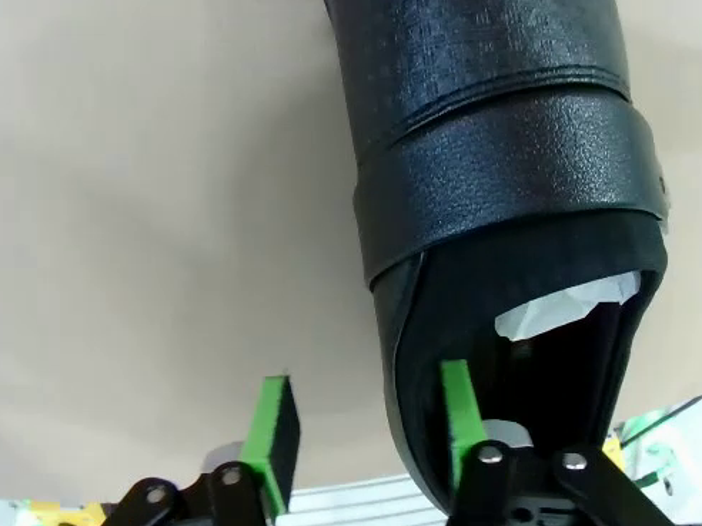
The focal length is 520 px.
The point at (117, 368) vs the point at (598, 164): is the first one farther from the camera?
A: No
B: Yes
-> B
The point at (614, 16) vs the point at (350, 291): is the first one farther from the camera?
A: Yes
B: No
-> B
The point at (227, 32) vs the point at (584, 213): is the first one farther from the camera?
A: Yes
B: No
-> A
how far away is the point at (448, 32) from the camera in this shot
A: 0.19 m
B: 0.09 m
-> B
